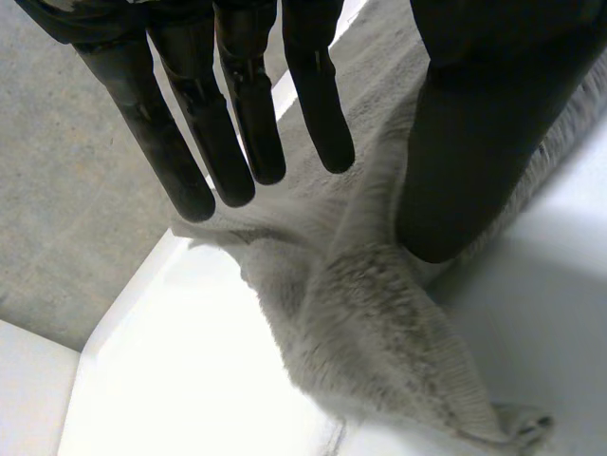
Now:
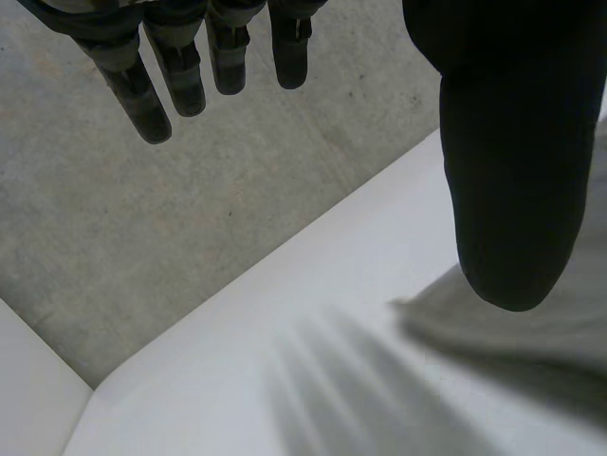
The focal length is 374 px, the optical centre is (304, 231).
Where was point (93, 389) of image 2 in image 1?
[79, 351]
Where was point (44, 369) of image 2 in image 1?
[19, 345]
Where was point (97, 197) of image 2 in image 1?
[1, 161]
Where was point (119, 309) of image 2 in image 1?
[76, 269]
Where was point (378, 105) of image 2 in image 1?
out of view
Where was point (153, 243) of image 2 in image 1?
[85, 194]
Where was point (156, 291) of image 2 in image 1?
[107, 241]
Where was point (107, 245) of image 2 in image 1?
[36, 209]
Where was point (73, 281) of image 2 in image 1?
[15, 256]
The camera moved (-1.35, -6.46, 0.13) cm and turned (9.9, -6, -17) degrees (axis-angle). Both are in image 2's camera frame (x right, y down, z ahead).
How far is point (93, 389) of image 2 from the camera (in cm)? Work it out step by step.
In image 1: (79, 351)
Lens distortion: small
Without the rotation = (79, 351) rotated by (-9.9, 6, 17) degrees = (85, 349)
Shift in y = 349 - 389 = -40 px
Pixels from centre = 349 - 231 = 118 px
Depth = (focal length * move down - pixels from centre * move ahead) / shift = (374 * (-6.46) - 118 * 0.13) / (-40) = (-2416.04 - 15.34) / (-40) = -2431.38 / (-40) = 60.8 cm
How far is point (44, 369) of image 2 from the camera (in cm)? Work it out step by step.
In image 1: (19, 345)
Lens distortion: small
Without the rotation = (19, 345) rotated by (-9.9, 6, 17) degrees = (36, 324)
Shift in y = 324 - 369 = -45 px
Pixels from centre = 324 - 231 = 93 px
Depth = (focal length * move down - pixels from centre * move ahead) / shift = (374 * (-6.46) - 93 * 0.13) / (-45) = (-2416.04 - 12.09) / (-45) = -2428.13 / (-45) = 54.0 cm
